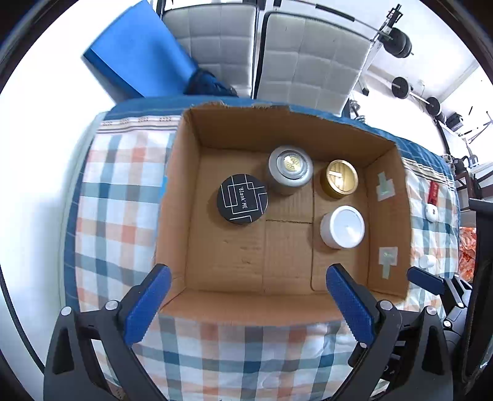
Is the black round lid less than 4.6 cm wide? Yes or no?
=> no
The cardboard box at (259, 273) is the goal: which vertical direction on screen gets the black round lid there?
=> down
